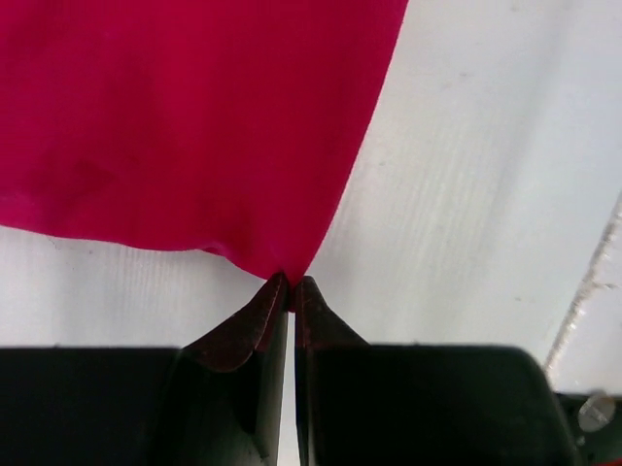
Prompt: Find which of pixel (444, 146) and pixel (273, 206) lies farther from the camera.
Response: Pixel (444, 146)

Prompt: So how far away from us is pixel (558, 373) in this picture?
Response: 0.250 meters

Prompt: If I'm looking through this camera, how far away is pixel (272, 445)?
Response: 0.071 meters

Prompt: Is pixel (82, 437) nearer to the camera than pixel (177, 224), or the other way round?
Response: Pixel (82, 437)

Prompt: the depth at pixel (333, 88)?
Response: 0.131 meters

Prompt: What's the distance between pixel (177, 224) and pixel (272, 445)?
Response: 0.101 meters

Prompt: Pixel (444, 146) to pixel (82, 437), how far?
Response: 0.184 meters

